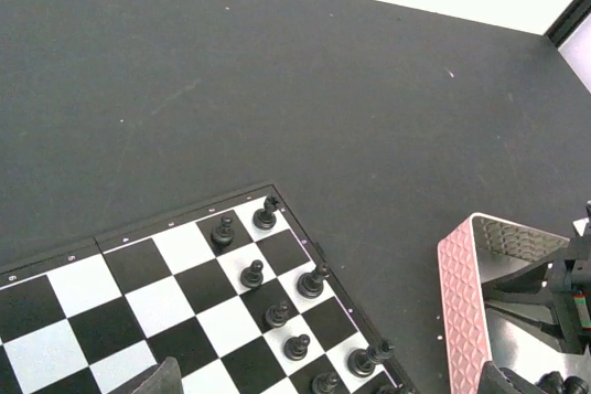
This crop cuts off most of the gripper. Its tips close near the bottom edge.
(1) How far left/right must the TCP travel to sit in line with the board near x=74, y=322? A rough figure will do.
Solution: From here, 15 cm to the left.
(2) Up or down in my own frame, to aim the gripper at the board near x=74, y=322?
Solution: Move the gripper down.
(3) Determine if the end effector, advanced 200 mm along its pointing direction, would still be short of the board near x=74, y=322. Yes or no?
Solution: No
